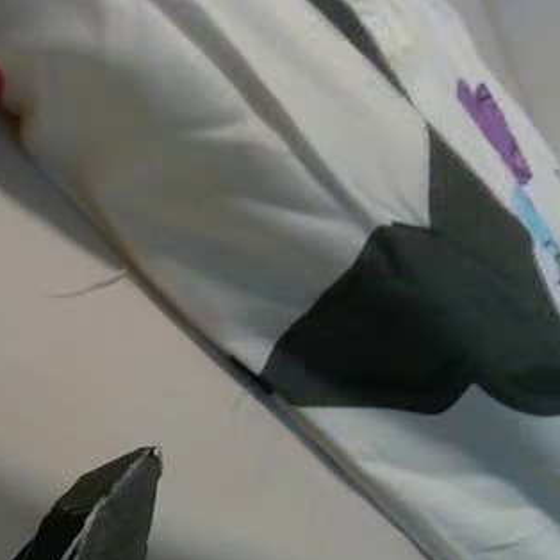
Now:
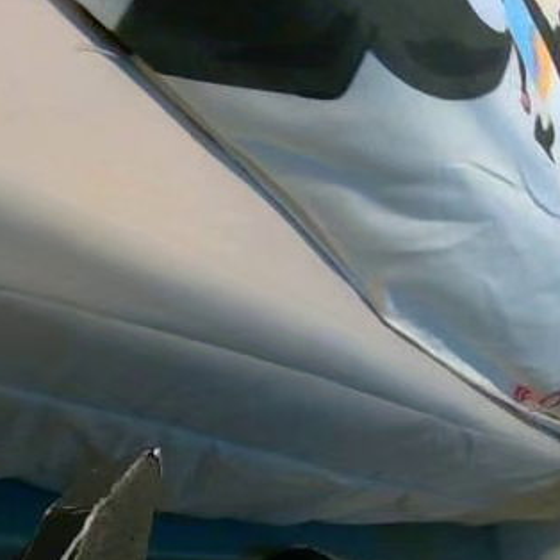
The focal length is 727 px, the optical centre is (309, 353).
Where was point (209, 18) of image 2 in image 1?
[338, 368]
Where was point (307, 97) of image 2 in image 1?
[424, 425]
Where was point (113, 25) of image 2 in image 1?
[258, 371]
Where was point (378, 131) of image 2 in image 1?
[488, 448]
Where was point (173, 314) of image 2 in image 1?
out of view
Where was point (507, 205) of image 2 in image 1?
out of view
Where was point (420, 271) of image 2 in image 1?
out of view
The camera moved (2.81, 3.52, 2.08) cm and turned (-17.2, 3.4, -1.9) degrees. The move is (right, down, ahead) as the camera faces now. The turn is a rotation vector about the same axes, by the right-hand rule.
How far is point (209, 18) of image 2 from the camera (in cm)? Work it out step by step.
Match in image 1: (338, 368)
Lens distortion: small
Corrected for the turn = (338, 368) rotated by (17.2, -3.4, 1.9) degrees = (298, 145)
Shift in y = 145 − 18 = 127 px
Pixels from centre = 145 − 353 = -208 px
Depth = (focal length × move down − pixels from centre × move ahead) ÷ shift = (727 × 3.52 − (-208) × 2.08) ÷ 127 = (2559.04 − (-432.64)) ÷ 127 = 2991.68 ÷ 127 = 23.6 cm
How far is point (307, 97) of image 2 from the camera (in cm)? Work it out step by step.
Match in image 1: (424, 425)
Lens distortion: small
Corrected for the turn = (424, 425) rotated by (17.2, -3.4, 1.9) degrees = (382, 208)
Shift in y = 208 − 97 = 111 px
Pixels from centre = 208 − 353 = -145 px
Depth = (focal length × move down − pixels from centre × move ahead) ÷ shift = (727 × 3.52 − (-145) × 2.08) ÷ 111 = (2559.04 − (-301.6)) ÷ 111 = 2860.64 ÷ 111 = 25.8 cm
